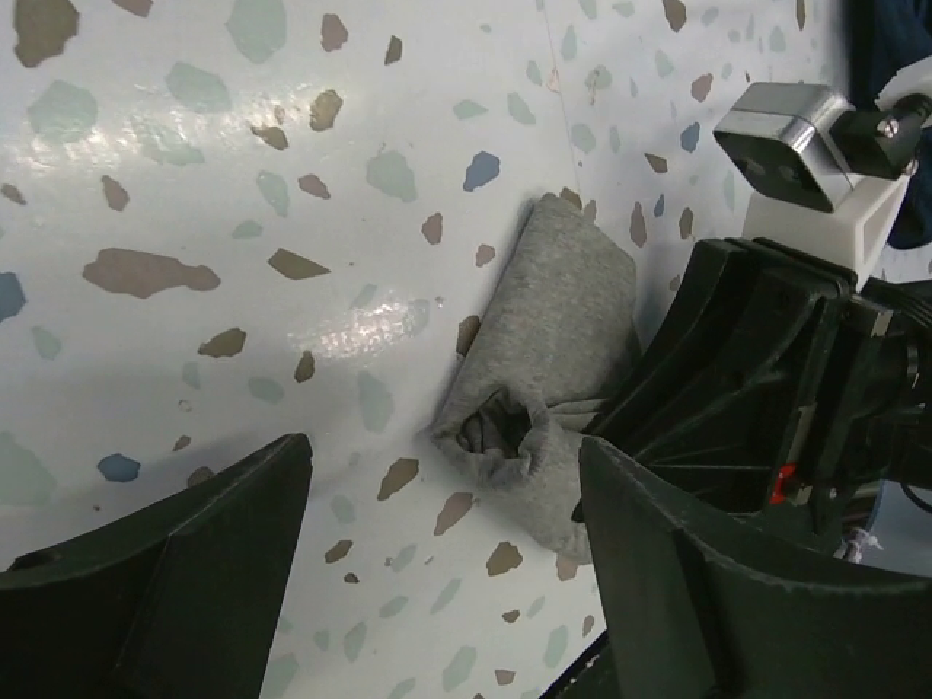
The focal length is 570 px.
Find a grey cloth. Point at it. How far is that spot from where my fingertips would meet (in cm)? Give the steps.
Where the fingertips would meet: at (444, 448), depth: about 14.8 cm
Grey cloth: at (555, 345), depth: about 22.8 cm
Ahead = object depth - fingertip depth = 22.8 - 14.8 = 8.0 cm
Right of the fingertips: about 4.0 cm
Down from the fingertips: about -2.8 cm
Straight-line distance = sqrt(ahead^2 + right^2 + down^2) = sqrt(8.0^2 + 4.0^2 + (-2.8)^2) = 9.4 cm
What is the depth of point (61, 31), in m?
0.130
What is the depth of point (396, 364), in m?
0.196
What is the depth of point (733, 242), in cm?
23.2
